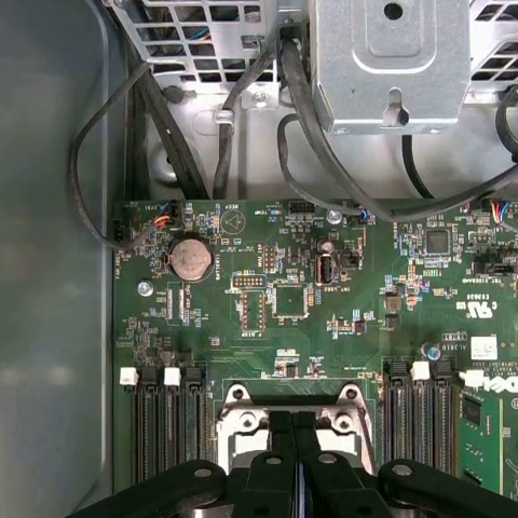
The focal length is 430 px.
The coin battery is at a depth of 20.9cm.
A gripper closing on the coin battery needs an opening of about 2.2cm.
